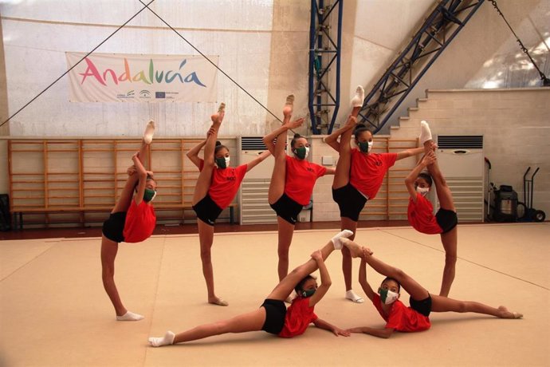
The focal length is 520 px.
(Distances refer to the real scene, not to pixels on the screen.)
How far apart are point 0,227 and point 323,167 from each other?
745 centimetres

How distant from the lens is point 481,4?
34.1 feet

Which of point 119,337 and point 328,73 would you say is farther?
point 328,73

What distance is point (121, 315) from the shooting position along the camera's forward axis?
14.1 ft

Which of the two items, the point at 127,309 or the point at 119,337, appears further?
the point at 127,309

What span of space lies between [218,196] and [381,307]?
1.74m

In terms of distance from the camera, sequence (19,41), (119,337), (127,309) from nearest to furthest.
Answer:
(119,337), (127,309), (19,41)

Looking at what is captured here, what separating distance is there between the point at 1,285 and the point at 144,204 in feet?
8.22

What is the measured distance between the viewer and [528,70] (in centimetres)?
1103

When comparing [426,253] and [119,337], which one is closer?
[119,337]

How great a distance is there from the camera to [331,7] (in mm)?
10422

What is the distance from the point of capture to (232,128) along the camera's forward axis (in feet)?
35.0

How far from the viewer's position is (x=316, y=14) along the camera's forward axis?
34.6 feet

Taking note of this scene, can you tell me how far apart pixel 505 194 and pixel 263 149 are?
4927mm

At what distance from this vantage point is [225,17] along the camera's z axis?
34.3 feet

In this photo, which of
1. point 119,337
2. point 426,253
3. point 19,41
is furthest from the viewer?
point 19,41

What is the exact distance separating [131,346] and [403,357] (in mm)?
1885

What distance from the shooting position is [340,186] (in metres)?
4.79

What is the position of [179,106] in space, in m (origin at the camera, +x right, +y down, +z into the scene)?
(-1.92, -1.55, 10.41)

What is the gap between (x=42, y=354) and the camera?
3529 millimetres

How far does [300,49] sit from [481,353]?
8.27 metres

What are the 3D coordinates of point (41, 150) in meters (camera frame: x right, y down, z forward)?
(-4.50, -0.64, 9.95)

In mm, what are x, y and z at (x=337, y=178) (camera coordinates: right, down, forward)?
(582, -48, 4809)
